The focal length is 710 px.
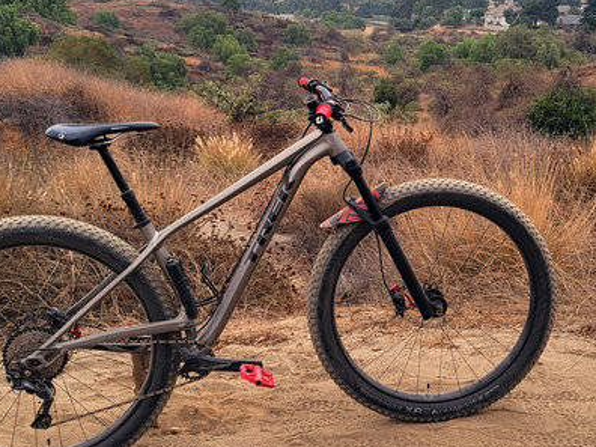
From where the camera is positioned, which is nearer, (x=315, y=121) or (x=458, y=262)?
(x=315, y=121)

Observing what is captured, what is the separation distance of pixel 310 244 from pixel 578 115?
10.9 m

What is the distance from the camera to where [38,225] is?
3089 millimetres

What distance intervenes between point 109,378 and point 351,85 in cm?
2400

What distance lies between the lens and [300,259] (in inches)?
279

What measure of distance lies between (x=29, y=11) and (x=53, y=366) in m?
56.3

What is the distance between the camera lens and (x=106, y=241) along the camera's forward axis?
3.10 meters

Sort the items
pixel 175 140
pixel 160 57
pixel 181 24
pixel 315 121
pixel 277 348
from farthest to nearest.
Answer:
pixel 181 24, pixel 160 57, pixel 175 140, pixel 277 348, pixel 315 121

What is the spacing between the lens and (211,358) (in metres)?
3.24

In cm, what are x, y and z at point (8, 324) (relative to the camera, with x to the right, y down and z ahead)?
(-202, 70, 532)

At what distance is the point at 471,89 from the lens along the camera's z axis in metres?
25.8

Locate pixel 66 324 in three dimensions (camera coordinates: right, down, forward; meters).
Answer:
(-0.95, 0.41, 3.10)

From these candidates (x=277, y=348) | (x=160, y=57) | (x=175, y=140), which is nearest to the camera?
(x=277, y=348)

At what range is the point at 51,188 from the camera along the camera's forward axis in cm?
687

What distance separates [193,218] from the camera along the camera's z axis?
306 cm

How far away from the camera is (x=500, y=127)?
40.4ft

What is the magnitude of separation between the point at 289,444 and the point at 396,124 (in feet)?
31.7

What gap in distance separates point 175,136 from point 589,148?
248 inches

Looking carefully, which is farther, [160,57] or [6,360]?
[160,57]

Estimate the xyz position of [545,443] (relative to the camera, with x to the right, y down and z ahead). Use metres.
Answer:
(1.13, 1.00, 3.18)

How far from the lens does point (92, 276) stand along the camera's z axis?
5111mm

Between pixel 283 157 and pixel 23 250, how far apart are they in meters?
3.00

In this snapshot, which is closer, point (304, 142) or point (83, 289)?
point (304, 142)
